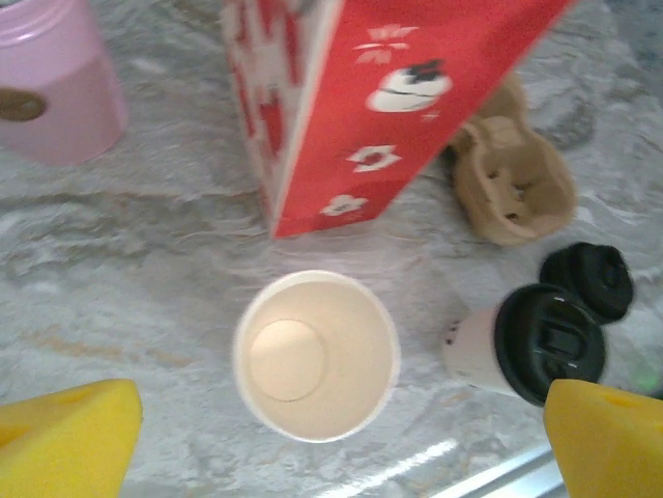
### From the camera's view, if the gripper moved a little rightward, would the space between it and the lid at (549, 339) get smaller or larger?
smaller

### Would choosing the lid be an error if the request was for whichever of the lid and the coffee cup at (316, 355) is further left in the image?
yes

